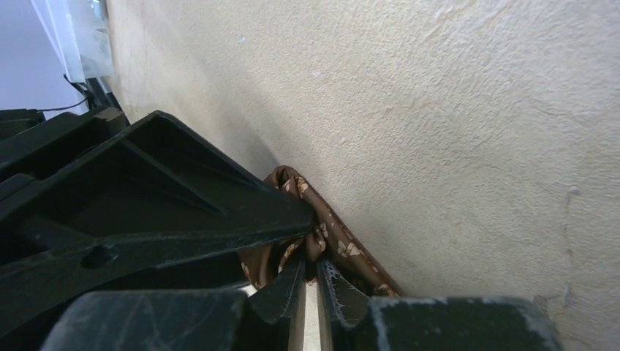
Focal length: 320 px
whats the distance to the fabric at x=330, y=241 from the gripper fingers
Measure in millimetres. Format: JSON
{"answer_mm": 16}
